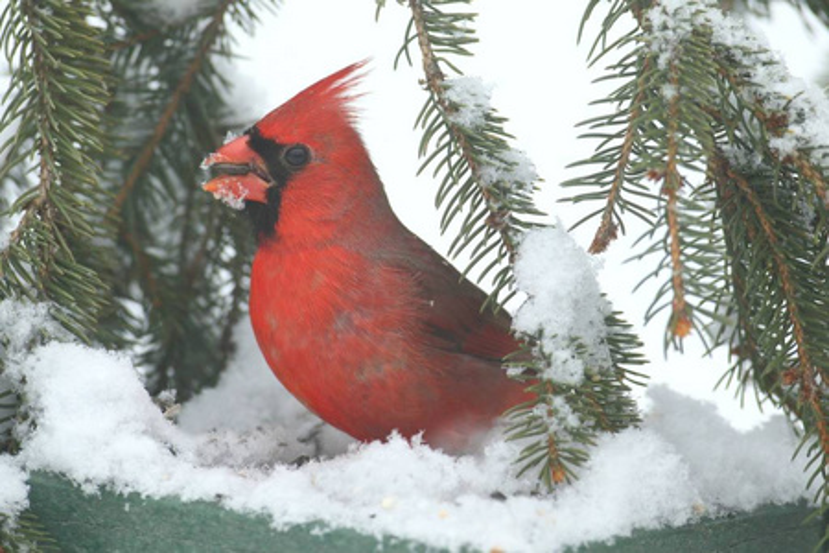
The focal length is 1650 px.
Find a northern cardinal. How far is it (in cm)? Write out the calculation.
Pixel: (358, 284)
Edge pixels: (258, 122), (461, 450)
Size in pixels = √((461 − 258)² + (450 − 122)²) = 386 px
Real size ≈ 12.6 cm
Distance from the camera = focal length × real size / size in pixels = 1650 × 12.6 / 386 = 53.9 cm
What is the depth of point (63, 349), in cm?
48.4
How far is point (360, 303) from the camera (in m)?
0.526
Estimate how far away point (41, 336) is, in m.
0.489
